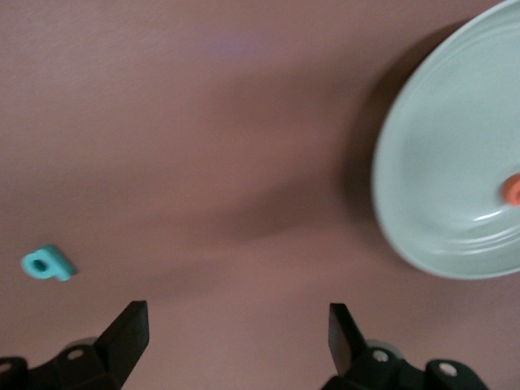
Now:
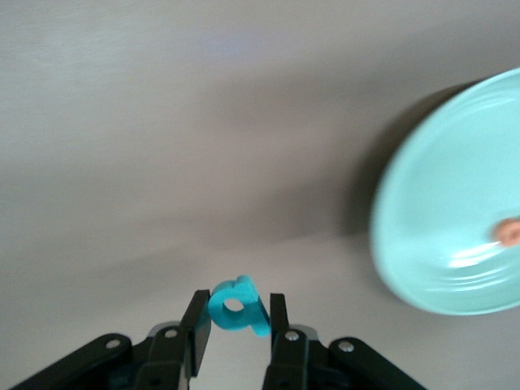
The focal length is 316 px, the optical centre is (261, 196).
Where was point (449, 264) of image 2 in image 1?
[458, 226]
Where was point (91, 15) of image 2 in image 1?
out of view
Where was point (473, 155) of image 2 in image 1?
[479, 104]
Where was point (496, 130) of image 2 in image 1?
[503, 74]
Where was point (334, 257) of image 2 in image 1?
[335, 224]
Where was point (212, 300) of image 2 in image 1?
moved
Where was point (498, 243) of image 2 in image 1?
[509, 201]
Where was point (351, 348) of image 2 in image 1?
on the gripper
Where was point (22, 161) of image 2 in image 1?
out of view
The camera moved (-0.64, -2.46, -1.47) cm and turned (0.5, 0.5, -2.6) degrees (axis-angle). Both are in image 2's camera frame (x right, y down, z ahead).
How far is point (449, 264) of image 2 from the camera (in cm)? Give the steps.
Same point in image 1: (458, 226)
Lens distortion: small
With the camera's turn undone = (458, 226) rotated by (-0.5, -0.5, 2.6) degrees = (453, 237)
Disparity in y = 237 - 264 = -27 px
Pixels from centre = 237 - 196 = 41 px
Depth = (focal length · move down - pixels from centre · move ahead) / disparity = (316 · (-2.46) - 41 · (-1.47)) / (-27) = (-777.36 - (-60.27)) / (-27) = -717.09 / (-27) = 26.6 cm
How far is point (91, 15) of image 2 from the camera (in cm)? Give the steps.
Same point in image 1: out of view, so can't triangulate
Depth by eye ≈ 18.5 cm
